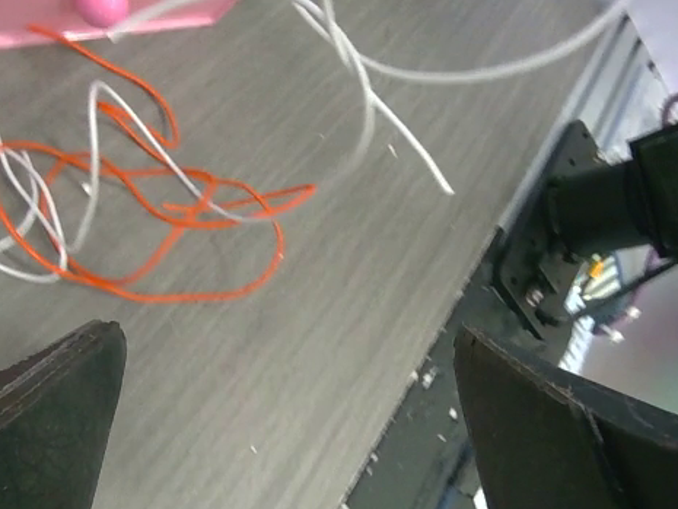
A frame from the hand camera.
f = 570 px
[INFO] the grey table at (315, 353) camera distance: 28.7 centimetres
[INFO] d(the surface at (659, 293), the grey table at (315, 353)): 41.5 centimetres
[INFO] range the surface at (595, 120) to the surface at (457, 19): 18.9 centimetres
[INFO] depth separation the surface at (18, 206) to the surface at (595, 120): 32.2 centimetres
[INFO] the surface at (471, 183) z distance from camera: 39.7 centimetres
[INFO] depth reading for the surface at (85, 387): 11.8 centimetres
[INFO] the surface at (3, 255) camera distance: 20.5 centimetres
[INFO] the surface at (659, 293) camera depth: 55.7 centimetres
